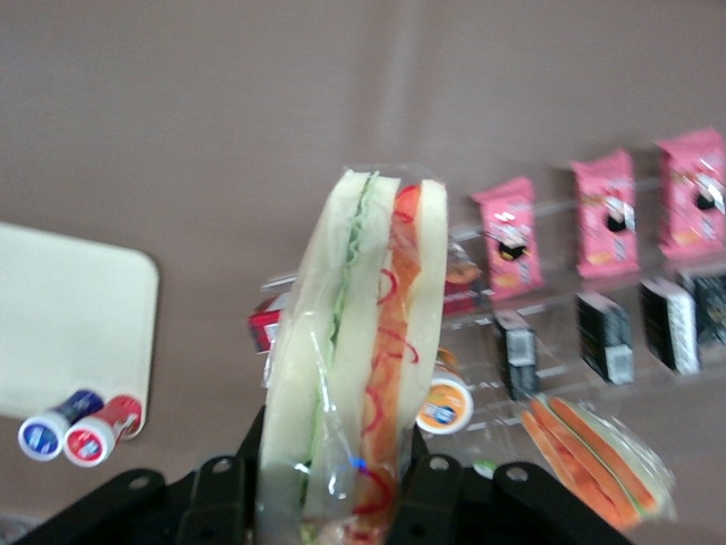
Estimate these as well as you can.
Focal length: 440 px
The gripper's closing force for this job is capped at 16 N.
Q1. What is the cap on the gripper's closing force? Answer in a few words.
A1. 16 N

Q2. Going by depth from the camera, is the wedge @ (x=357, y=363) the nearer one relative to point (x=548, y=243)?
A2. yes

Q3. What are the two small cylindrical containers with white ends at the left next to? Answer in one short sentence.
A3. They are next to a white board-like object with rounded corners.

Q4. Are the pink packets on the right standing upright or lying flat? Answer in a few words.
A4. Standing upright

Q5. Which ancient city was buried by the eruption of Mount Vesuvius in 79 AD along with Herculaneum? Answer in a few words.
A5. Pompeii

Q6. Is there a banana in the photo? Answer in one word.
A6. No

